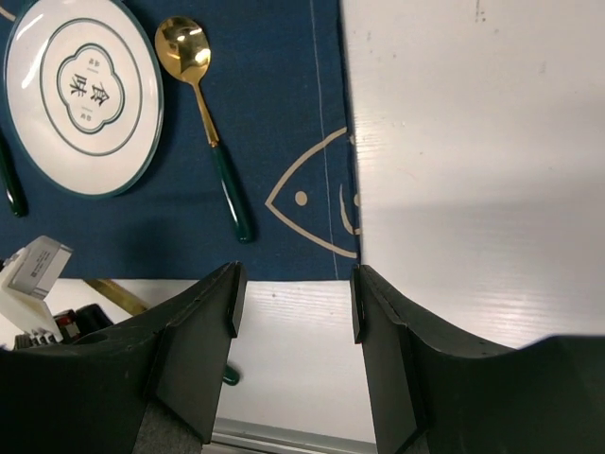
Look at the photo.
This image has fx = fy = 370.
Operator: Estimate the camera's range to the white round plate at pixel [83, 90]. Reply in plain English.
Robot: The depth at the white round plate at pixel [83, 90] is 33.5 cm.
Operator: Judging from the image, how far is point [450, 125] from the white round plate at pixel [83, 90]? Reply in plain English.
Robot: Between point [450, 125] and the white round plate at pixel [83, 90], the distance is 31.9 cm.
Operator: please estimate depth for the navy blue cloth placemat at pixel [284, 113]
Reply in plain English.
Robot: The depth of the navy blue cloth placemat at pixel [284, 113] is 28.6 cm.
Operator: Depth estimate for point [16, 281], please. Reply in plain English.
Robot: Along the camera's viewing axis, point [16, 281] is 24.1 cm out.
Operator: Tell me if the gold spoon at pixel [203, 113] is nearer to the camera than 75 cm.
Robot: yes
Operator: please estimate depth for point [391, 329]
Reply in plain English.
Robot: Point [391, 329] sits 8.5 cm from the camera.
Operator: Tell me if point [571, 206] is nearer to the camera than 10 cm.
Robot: no
